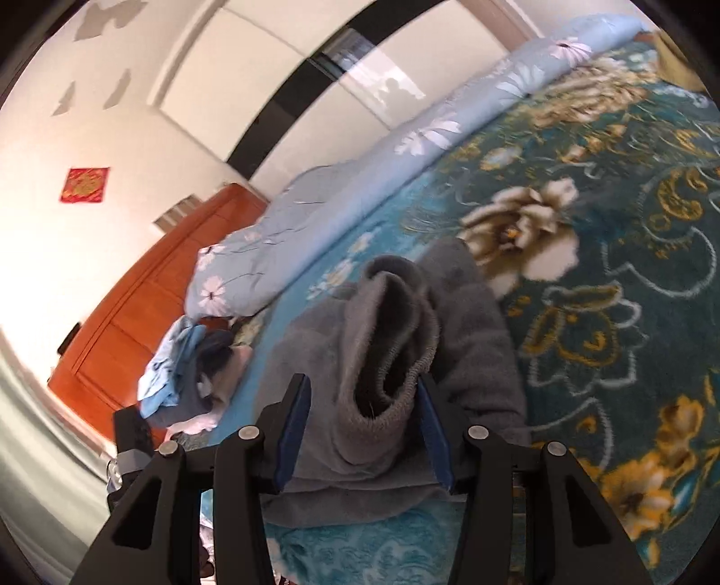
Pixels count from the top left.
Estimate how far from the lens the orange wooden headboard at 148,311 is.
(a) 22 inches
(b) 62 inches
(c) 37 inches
(c)
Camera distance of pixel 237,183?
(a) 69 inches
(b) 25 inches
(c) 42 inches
(a)
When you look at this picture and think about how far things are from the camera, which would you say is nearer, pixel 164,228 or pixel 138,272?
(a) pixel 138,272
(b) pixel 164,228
(a)
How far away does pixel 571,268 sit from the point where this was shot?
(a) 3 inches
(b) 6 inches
(b)
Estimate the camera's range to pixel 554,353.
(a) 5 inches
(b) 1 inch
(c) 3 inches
(a)
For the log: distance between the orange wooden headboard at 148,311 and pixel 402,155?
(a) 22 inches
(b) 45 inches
(b)
